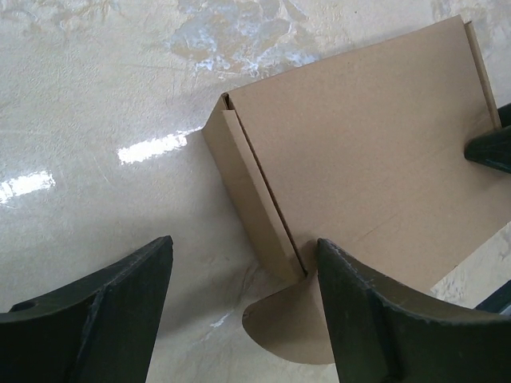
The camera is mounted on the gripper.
How far forward, along the gripper's axis, is the paper box at 359,136 from the tips of the jaws? No need to be exact.
=> 51 mm or so.
What direction, left or right, puts the gripper in line with the paper box at 359,136?
=> Right, I think.
